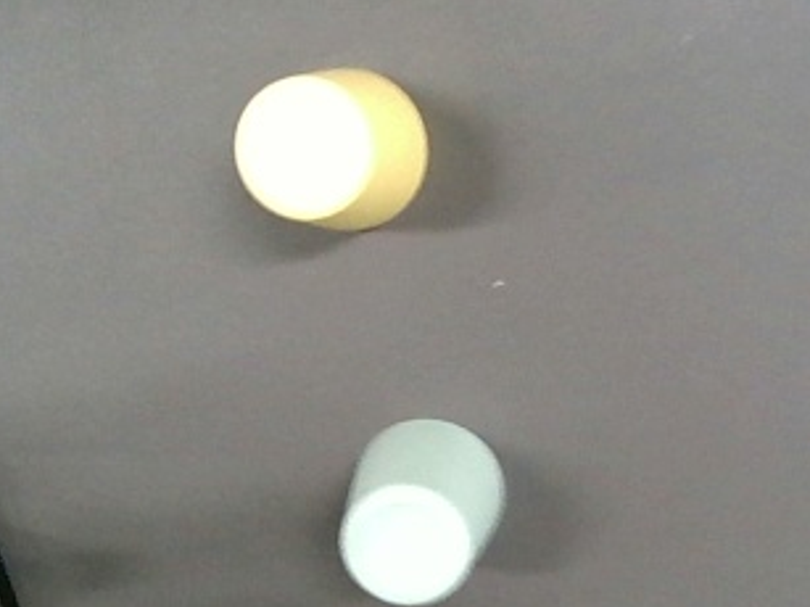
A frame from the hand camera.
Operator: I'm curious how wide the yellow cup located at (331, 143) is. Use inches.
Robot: around 2.5 inches
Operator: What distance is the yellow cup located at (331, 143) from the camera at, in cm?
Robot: around 40.5 centimeters
